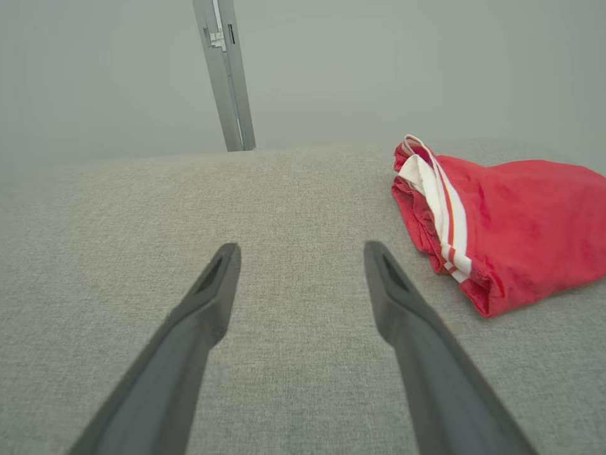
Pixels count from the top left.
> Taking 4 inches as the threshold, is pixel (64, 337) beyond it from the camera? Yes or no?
Yes
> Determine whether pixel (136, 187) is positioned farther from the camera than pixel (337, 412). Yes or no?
Yes
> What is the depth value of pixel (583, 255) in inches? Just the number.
8.4
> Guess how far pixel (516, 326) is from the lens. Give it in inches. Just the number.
7.6
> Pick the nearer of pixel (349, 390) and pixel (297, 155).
pixel (349, 390)
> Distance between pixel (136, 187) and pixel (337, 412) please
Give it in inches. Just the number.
12.3
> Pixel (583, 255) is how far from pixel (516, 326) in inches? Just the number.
3.0
